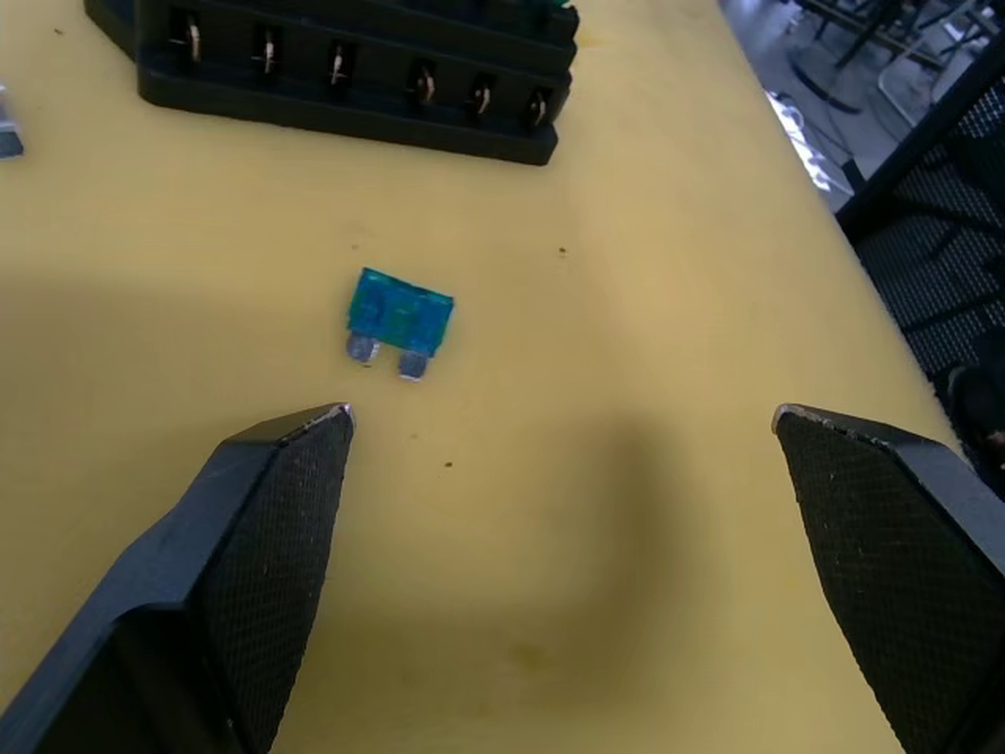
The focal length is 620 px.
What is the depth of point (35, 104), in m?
0.116
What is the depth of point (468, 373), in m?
0.120
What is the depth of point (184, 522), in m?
0.065
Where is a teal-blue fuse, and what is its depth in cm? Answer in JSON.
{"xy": [399, 314], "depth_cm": 11.2}
